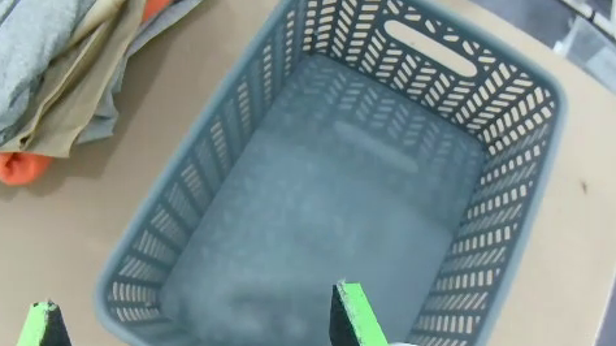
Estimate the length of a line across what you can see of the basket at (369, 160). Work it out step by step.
Actual span ≈ 22.3 cm
Opposite edges: (194, 125), (502, 302)
Span in pixels = √((502 - 194)² + (302 - 125)²) = 355 px
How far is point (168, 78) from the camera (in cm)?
42.9
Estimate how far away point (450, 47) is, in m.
0.350
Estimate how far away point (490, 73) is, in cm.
34.9
